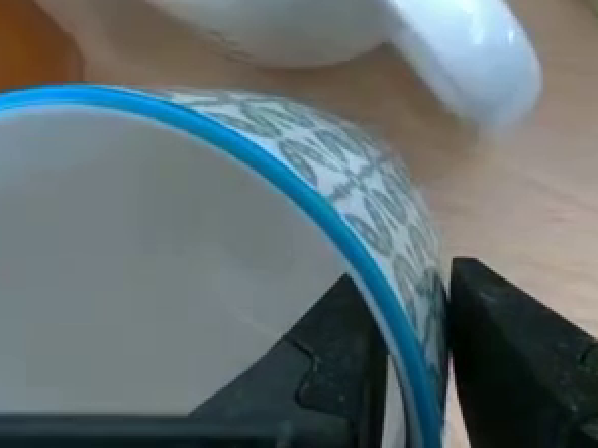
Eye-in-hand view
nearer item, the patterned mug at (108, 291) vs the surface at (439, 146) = patterned mug at (108, 291)
